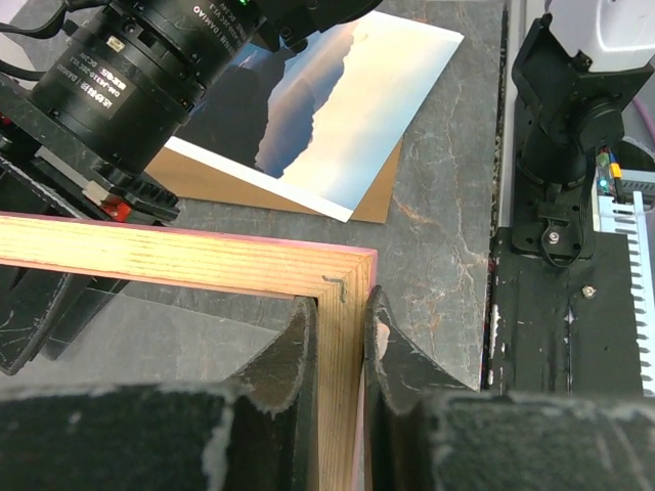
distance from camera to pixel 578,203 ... 39.2 cm
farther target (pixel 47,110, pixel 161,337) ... pixel 161,337
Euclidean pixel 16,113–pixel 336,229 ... 27.8 cm
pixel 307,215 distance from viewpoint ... 43.7 cm
